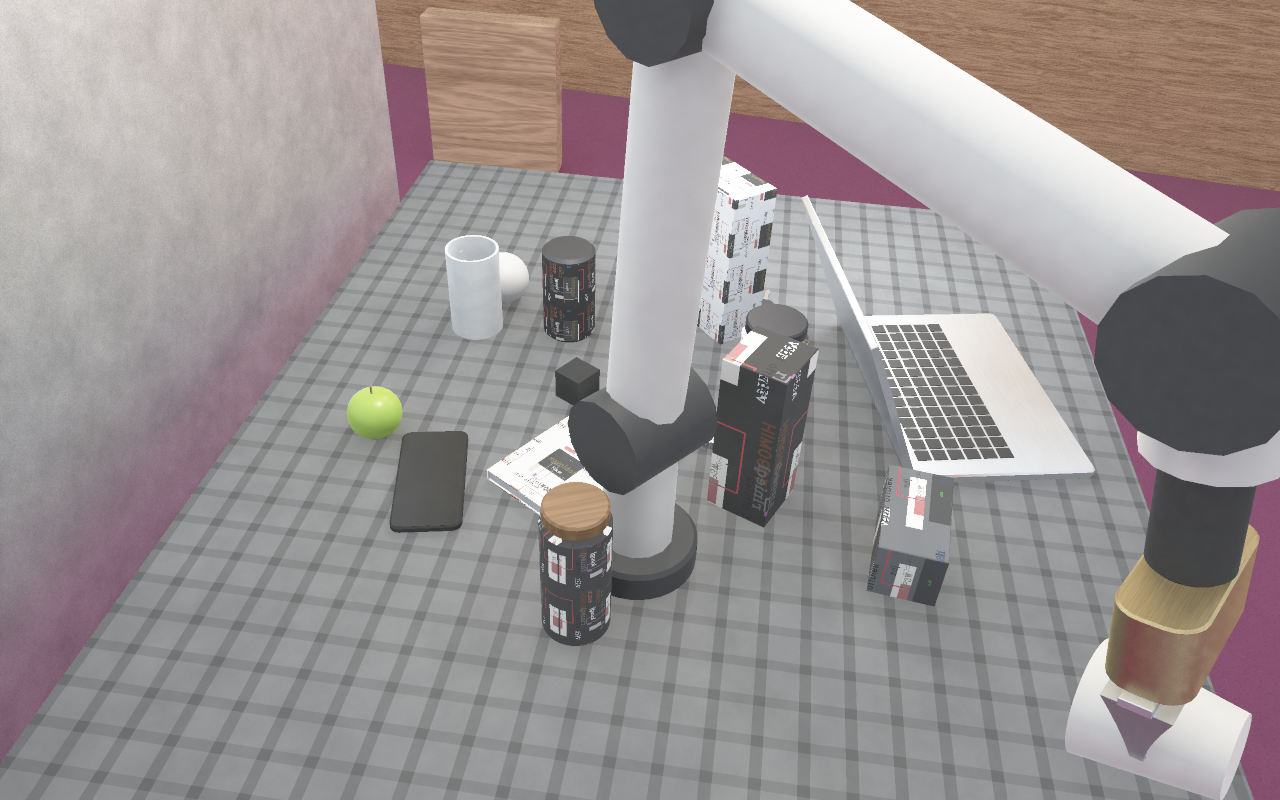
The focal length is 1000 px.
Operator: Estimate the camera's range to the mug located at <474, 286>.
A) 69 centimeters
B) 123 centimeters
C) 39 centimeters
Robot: B
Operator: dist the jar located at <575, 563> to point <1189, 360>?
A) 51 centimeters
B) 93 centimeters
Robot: A
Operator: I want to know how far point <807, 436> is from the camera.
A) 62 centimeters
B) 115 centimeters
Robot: B
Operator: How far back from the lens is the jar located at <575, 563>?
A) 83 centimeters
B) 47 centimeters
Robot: A
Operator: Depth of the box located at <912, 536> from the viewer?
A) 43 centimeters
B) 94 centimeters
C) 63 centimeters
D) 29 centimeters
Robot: B
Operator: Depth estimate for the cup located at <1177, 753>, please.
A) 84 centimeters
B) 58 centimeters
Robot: B
